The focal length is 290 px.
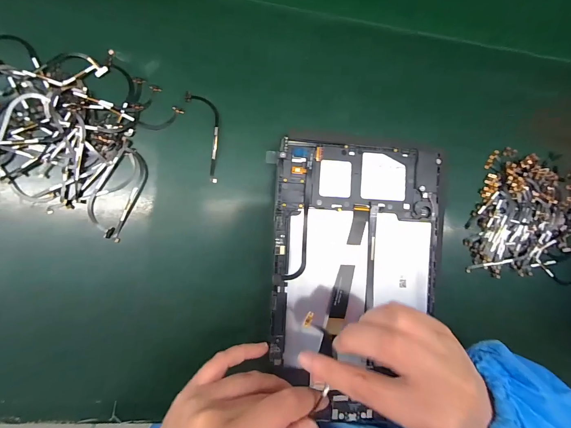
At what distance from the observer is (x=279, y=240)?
0.813ft

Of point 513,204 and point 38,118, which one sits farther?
point 513,204

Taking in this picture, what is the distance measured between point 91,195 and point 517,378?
0.36m

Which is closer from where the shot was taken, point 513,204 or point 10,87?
point 10,87

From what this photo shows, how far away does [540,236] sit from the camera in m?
0.31

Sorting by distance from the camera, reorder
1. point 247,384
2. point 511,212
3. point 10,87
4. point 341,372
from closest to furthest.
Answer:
1. point 341,372
2. point 247,384
3. point 10,87
4. point 511,212

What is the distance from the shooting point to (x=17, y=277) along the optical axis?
0.24m

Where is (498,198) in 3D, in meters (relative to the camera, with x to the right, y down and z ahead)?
(0.224, -0.017, 0.301)

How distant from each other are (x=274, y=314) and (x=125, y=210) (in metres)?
0.16

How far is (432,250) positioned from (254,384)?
193 mm

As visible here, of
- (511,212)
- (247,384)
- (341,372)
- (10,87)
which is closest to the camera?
(341,372)

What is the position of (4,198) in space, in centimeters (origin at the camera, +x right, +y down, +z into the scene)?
(-23.7, -1.3, 24.1)

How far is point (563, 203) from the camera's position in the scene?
1.026ft

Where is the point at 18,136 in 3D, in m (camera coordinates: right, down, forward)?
(-0.225, -0.065, 0.241)

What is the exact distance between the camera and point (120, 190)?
0.26 metres

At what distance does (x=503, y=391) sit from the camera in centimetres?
19.1

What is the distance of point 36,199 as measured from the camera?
0.25m

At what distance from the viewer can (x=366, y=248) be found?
0.26 metres

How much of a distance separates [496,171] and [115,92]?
38.2 centimetres

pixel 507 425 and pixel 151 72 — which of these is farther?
pixel 151 72

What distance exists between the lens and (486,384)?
0.642ft

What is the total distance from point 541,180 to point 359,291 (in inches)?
9.43

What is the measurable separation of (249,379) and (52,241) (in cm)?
20.3
